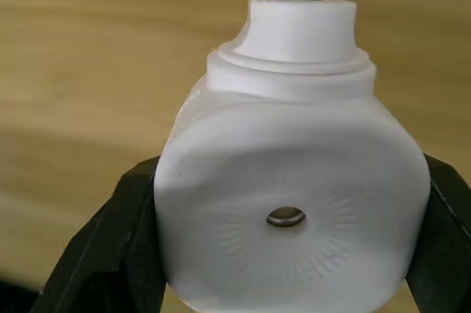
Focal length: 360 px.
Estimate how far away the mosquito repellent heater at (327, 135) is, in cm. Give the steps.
True span ≈ 5.4 cm
Edge pixels: (191, 90), (427, 168)
Span in the image = sqrt((427 - 191)^2 + (168 - 90)^2) = 249 px
Depth = focal length * true span / span in the image = 360 * 5.4 / 249 = 7.8 cm
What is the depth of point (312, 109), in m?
0.065
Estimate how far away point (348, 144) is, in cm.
6.5
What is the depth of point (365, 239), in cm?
7.4
